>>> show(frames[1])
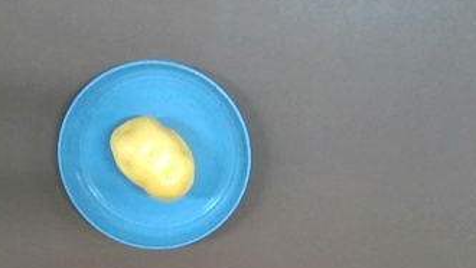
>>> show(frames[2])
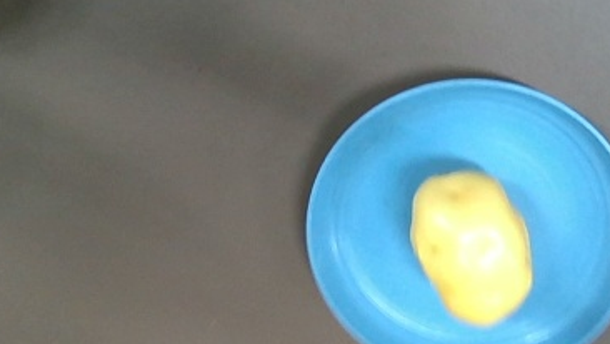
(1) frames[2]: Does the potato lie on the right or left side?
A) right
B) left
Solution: A) right
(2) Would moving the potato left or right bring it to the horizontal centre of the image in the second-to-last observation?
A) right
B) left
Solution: A) right
